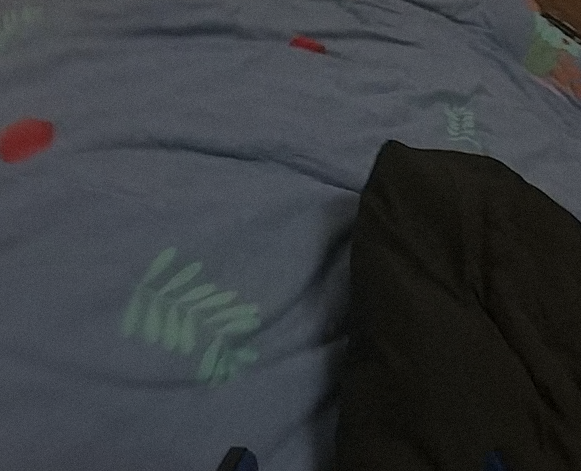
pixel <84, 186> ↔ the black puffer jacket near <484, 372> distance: 10.2 inches.
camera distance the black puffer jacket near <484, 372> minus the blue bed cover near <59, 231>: -2.8 inches.
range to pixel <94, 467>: 6.7 inches.
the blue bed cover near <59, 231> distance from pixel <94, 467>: 5.5 inches.
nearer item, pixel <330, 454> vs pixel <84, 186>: Pixel <330, 454>.
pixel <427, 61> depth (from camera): 21.4 inches.
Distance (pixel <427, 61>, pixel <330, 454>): 20.4 inches.
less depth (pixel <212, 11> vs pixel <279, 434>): Pixel <279, 434>.
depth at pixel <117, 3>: 16.8 inches.
